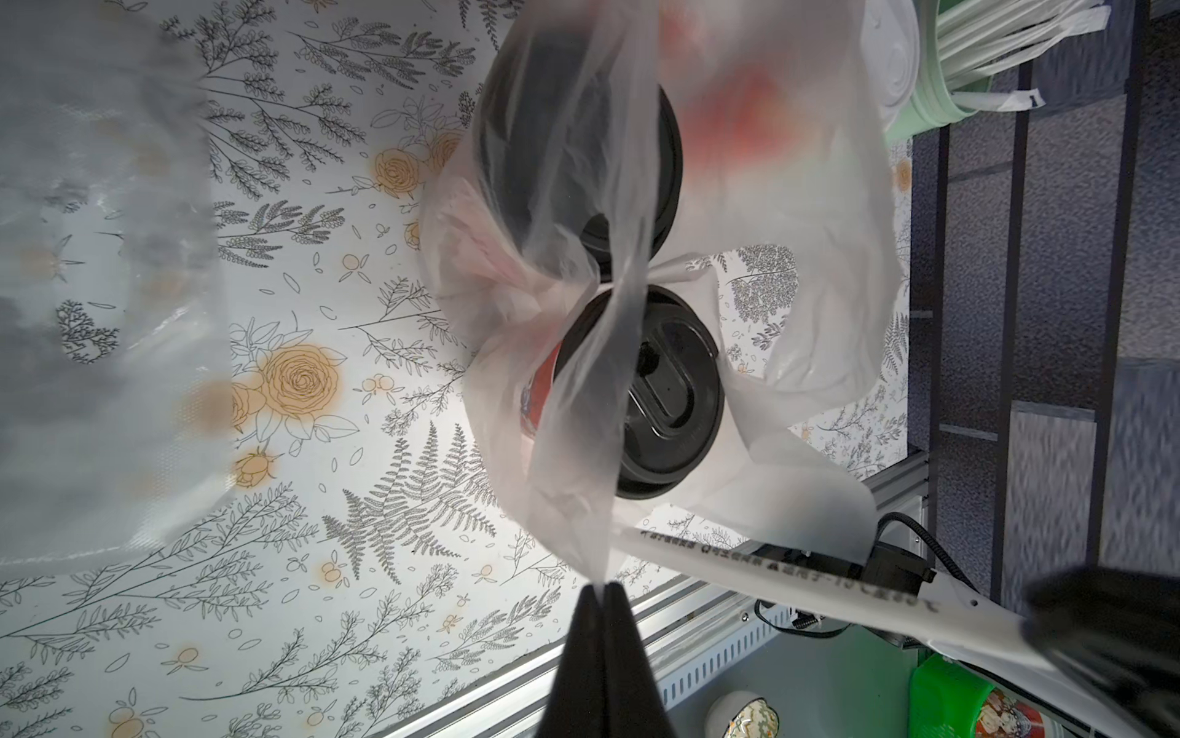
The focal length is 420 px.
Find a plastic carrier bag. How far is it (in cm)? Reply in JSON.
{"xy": [112, 416], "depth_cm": 22.2}
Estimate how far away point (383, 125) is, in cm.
27.3
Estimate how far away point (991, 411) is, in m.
0.608
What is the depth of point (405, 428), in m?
0.296
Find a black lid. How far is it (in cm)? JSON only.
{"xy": [678, 395], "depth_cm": 17.5}
